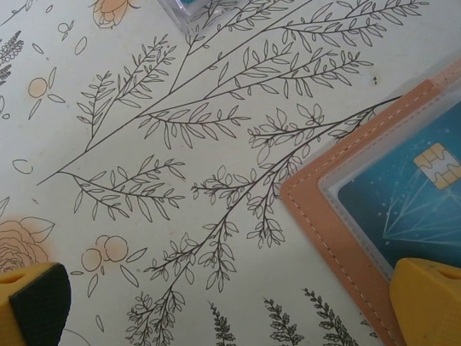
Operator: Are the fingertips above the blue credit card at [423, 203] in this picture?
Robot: No.
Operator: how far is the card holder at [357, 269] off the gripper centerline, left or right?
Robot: Something like 3.9 cm to the right.
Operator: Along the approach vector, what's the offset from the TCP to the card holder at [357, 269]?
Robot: Approx. 0.6 cm.
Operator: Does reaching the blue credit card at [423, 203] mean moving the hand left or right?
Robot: For the blue credit card at [423, 203], it's right.
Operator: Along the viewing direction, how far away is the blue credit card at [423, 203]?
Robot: Somewhere near 9.4 cm.
